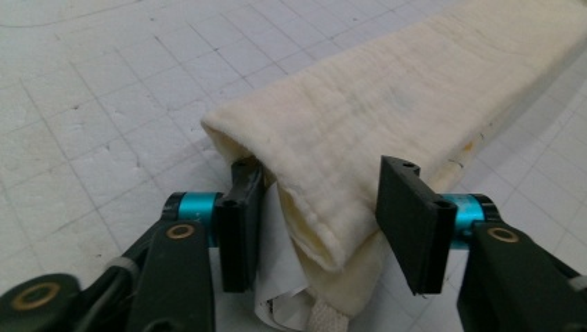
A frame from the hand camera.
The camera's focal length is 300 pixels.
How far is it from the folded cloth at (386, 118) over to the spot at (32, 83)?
~15.0 centimetres

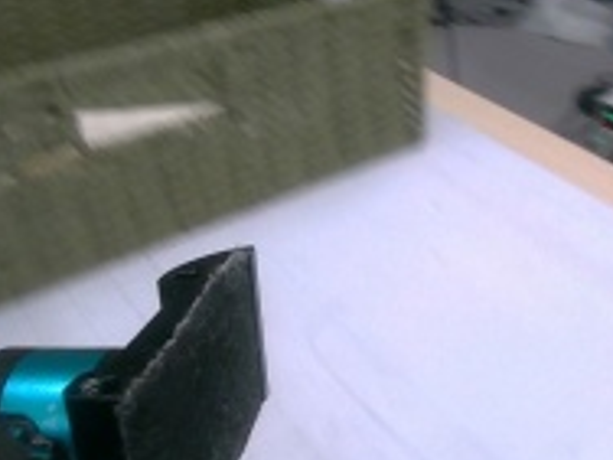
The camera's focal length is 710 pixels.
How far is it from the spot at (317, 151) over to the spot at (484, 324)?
~17.5 centimetres

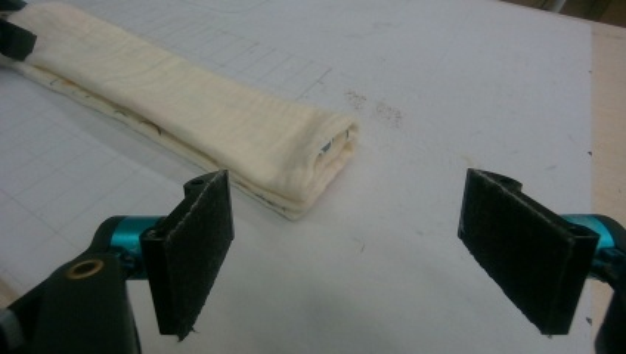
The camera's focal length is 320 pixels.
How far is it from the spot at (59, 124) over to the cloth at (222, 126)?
~11.6 centimetres

